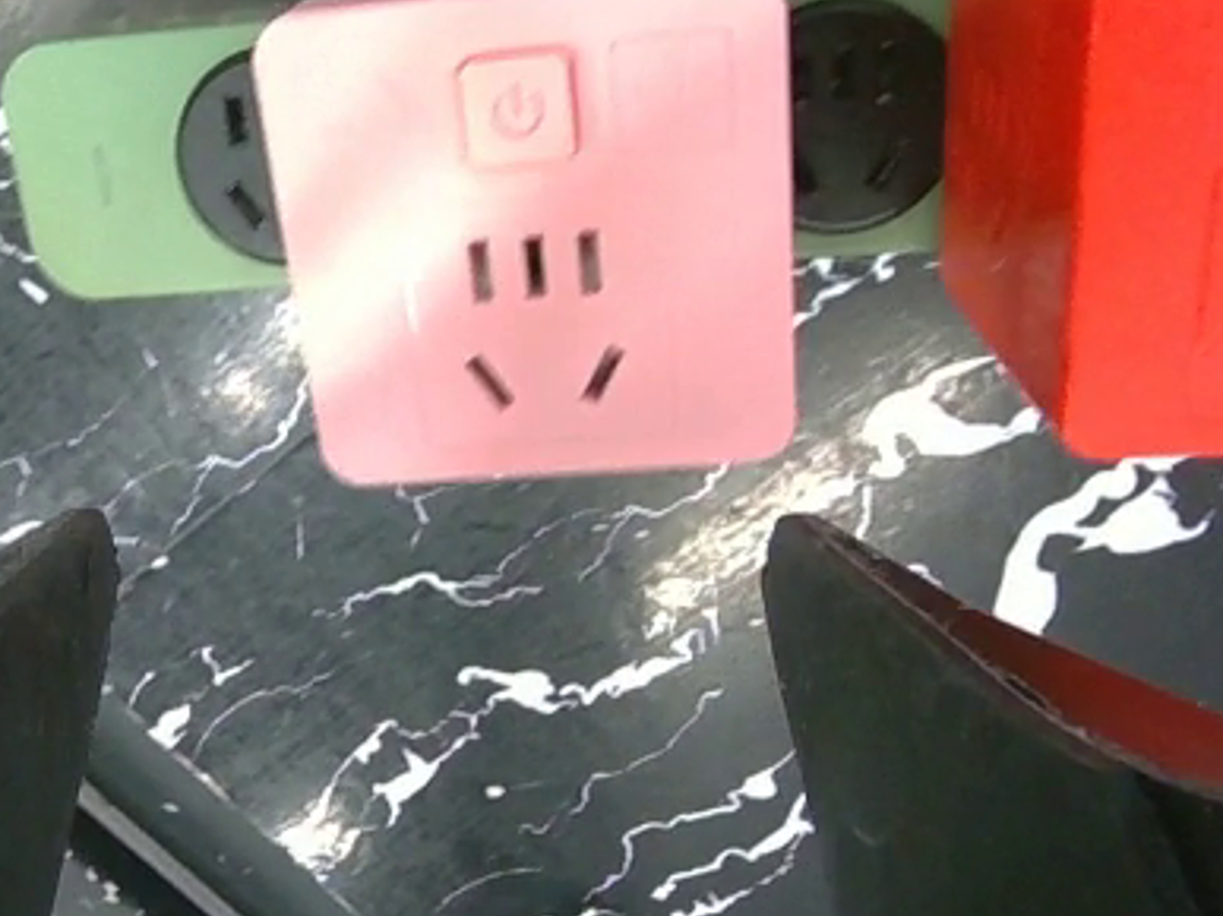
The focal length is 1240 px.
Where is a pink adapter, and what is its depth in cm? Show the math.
Position in the image: (541, 210)
Edge pixels: (277, 227), (794, 193)
Size in the image = sqrt((794 - 277)**2 + (227 - 193)**2) = 518 px
Actual size ~ 5.9 cm
Distance = focal length * actual size / size in the image = 1240 * 5.9 / 518 = 14.1 cm
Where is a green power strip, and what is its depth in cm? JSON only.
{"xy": [112, 168], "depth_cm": 21.1}
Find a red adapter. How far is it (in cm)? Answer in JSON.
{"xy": [1199, 184], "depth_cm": 13.2}
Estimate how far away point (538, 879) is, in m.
0.295
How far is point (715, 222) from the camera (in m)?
0.140
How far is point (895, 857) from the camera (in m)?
0.104
